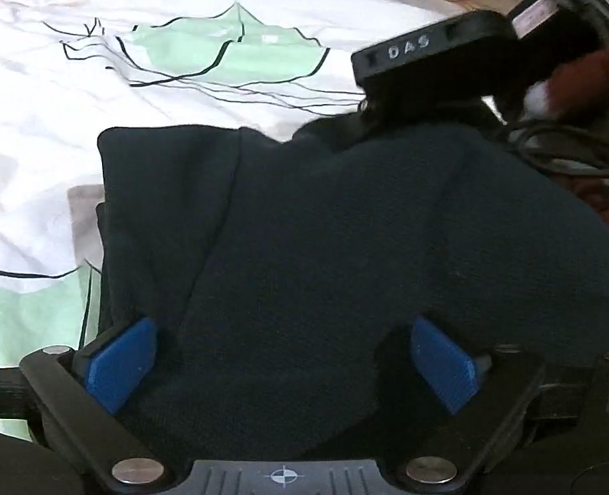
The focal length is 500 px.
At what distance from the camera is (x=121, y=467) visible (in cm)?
6.2

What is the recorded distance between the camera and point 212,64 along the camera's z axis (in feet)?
1.39

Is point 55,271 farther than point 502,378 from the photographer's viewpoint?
Yes

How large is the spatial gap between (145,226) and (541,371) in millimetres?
126

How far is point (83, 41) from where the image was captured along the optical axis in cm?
37.6

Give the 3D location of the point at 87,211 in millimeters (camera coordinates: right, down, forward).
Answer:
(-105, -17, 224)

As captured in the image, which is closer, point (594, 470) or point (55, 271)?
point (594, 470)

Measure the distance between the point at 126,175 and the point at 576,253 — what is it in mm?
159

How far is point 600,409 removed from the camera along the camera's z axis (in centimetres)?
7.1

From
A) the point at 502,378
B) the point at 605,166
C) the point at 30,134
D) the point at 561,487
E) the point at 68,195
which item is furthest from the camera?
the point at 30,134

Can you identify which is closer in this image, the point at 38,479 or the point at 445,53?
the point at 38,479

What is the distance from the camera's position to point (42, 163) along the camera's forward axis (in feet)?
0.82

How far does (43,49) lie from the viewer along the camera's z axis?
367 mm

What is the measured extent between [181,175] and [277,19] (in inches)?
18.74

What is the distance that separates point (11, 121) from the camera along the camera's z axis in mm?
277

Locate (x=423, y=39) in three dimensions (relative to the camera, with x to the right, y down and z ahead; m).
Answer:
(0.053, -0.091, 0.201)

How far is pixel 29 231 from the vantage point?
0.662 feet

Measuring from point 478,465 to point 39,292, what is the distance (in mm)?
170

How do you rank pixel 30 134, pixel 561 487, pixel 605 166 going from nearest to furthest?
pixel 561 487 → pixel 605 166 → pixel 30 134

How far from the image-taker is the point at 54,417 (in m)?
0.07

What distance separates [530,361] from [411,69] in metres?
0.15

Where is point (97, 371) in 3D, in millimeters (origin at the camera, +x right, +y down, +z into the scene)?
(-44, 27, 98)

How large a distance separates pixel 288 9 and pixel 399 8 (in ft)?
0.56
